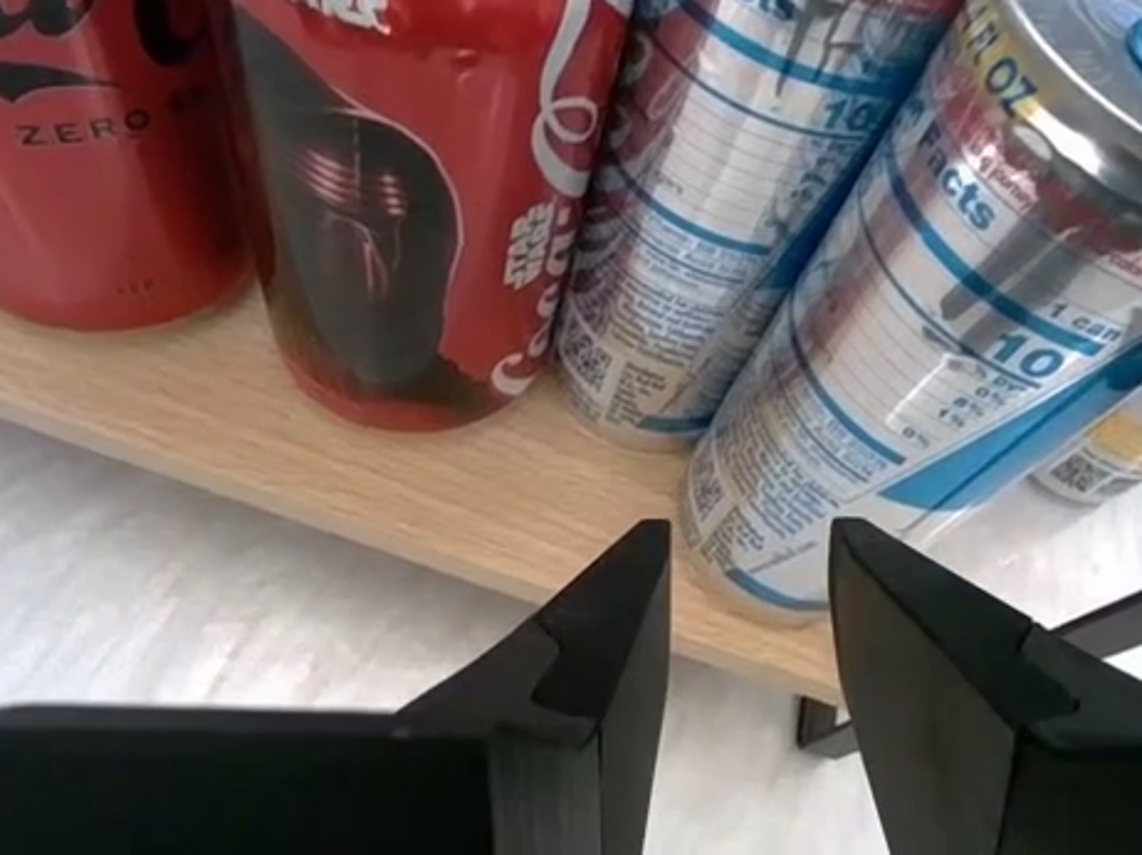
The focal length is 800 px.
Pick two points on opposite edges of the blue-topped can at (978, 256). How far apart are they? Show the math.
Actual size ≈ 5.1 cm
Edges: (887, 133), (1096, 415)
Size in pixels = √((1096 − 887)² + (415 − 133)²) = 351 px
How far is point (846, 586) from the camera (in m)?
0.094
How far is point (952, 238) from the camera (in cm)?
10.2
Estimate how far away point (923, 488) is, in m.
0.135
